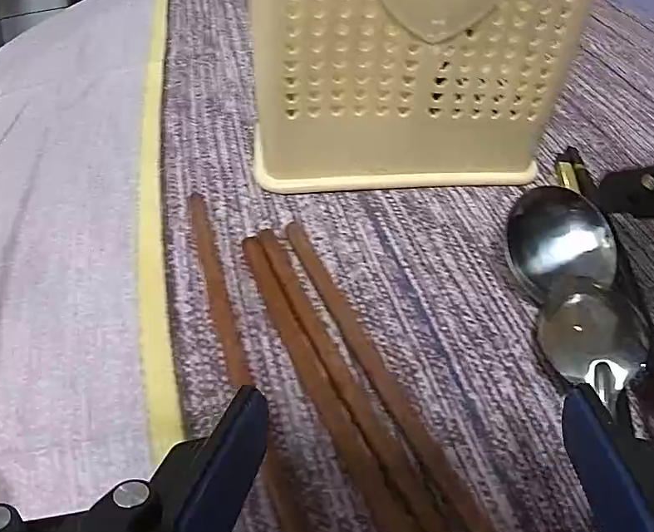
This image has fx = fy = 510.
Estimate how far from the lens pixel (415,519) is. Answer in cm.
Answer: Pixel (415,519) sits about 12.5 centimeters away.
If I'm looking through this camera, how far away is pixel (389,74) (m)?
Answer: That's 0.183 meters.
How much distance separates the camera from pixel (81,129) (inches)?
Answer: Close to 9.9 inches.
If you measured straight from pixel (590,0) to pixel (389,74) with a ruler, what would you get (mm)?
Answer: My estimate is 85 millimeters.
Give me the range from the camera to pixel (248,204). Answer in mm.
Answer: Roughly 210 millimeters from the viewpoint.
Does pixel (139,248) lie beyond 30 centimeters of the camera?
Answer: no
